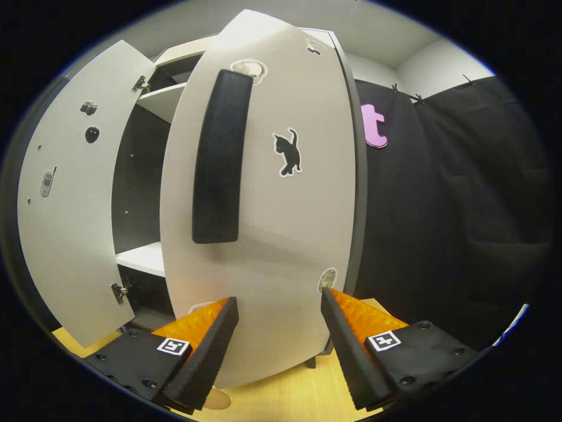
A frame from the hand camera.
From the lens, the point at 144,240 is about 434 millimeters away.
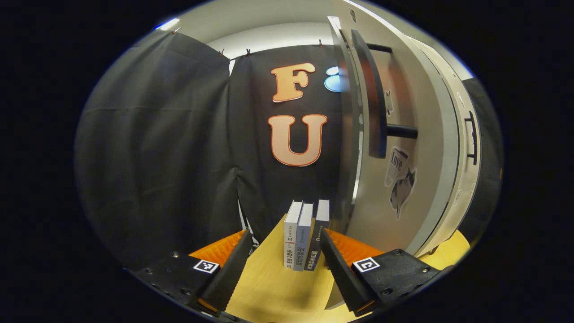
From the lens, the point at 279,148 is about 750 millimeters away.
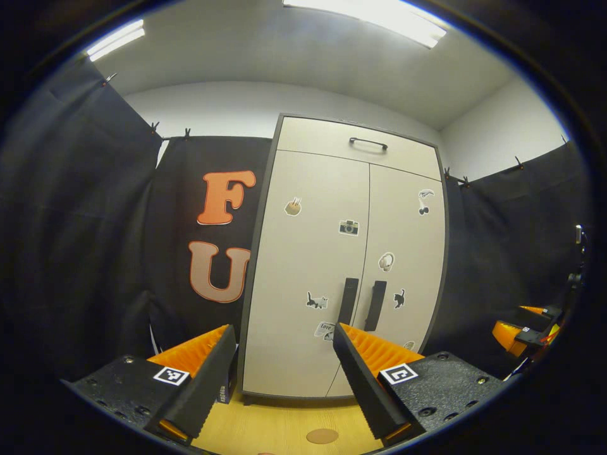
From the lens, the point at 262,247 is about 446 millimeters away.
